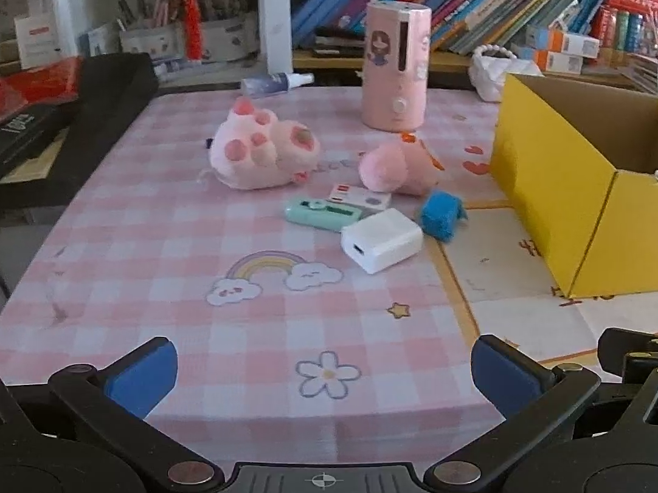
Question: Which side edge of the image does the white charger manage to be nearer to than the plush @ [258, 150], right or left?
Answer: Right.

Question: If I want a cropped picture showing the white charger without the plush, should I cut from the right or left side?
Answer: Left.

